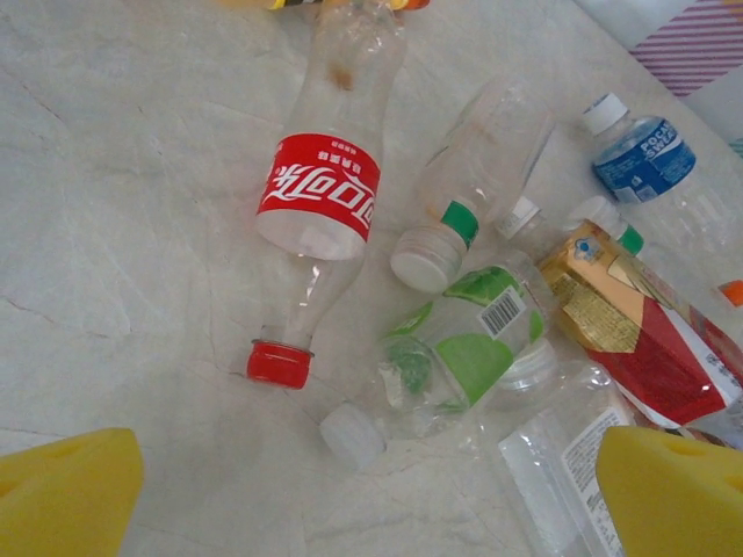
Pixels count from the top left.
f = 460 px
[request] After the blue-labelled bottle seen at [643, 157] and the squashed green-labelled bottle seen at [464, 348] trade places, the blue-labelled bottle seen at [643, 157] ends up on which side of where it started in the image, right or left?
[reply] left
[request] Pulling a string tight with the squashed green-labelled bottle seen at [464, 348] as the anchor and the blue-labelled bottle seen at [643, 157] as the far end, which way does it stretch in the image, left or right?
[reply] right
[request] First claim: the blue-labelled bottle seen at [643, 157] is nearer the camera than the squashed green-labelled bottle seen at [464, 348]. Second claim: the squashed green-labelled bottle seen at [464, 348] is nearer the camera than the blue-labelled bottle seen at [643, 157]. Which is false, the first claim or the second claim?
[reply] the first claim
[request] If the two objects were slid sideways until they lined up along the camera's line of sight, which would block the other from view, the blue-labelled bottle seen at [643, 157] or the squashed green-labelled bottle seen at [464, 348]?
[reply] the squashed green-labelled bottle
[request] If the image is covered over from the bottom upward, is the squashed green-labelled bottle seen at [464, 348] hidden before the blue-labelled bottle seen at [643, 157]?
[reply] yes
